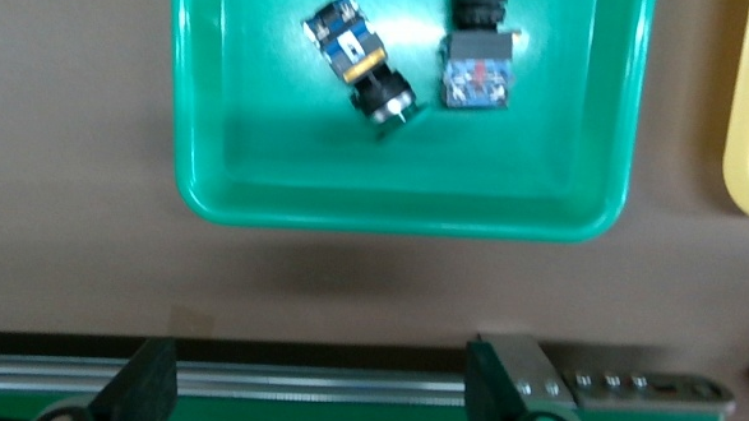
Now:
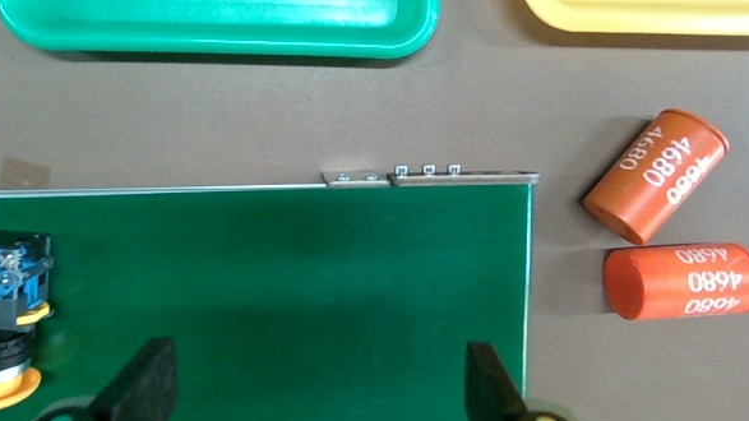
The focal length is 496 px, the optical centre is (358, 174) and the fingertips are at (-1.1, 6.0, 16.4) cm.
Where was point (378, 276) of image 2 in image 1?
out of view
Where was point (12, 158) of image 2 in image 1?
[180, 307]
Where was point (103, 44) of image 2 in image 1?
[278, 222]
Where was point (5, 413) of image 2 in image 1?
out of view
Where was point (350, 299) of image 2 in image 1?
out of view
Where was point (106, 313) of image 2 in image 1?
out of view
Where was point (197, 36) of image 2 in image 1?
[370, 217]
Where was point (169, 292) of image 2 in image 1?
out of view
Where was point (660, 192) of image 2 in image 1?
out of view
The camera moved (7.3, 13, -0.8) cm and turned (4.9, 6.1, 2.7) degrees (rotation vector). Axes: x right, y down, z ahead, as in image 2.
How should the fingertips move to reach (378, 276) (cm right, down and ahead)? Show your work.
Same point in image 1: out of view, so can't triangulate
Estimated depth ≈ 26.1 cm
Right of the camera = (x - centre x) × depth / focal length = (378 - 358) × 26.1 / 496 = 1.1 cm
Down from the camera = (y - centre y) × depth / focal length = (276 - 174) × 26.1 / 496 = 5.4 cm
Offset = (right, down, depth) - fingertips = (1.1, 5.4, 26.1) - (-1.1, 6.0, 16.4) = (2.2, -0.6, 9.7) cm
Between the fingers? no
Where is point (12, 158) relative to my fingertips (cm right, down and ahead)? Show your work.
Same point in image 1: (180, 307)
Lens distortion: small
Corrected for the turn = (180, 307) rotated by (-4.9, -6.1, -2.7) degrees = (120, 371)
Shift in y = 371 - 158 = 213 px
Pixels from centre = 371 - 174 = 197 px
Depth = (focal length × move down - pixels from centre × move ahead) / shift = (496 × 13 - 197 × (-0.8)) / 213 = (6448 - (-157.6)) / 213 = 6605.6 / 213 = 31.0 cm
Right of the camera ≈ -21.9 cm
Down from the camera ≈ -1.0 cm
Offset = (right, down, depth) - fingertips = (-21.9, -1.0, 31.0) - (-1.1, 6.0, 16.4) = (-20.8, -7.0, 14.6) cm
Between the fingers? no
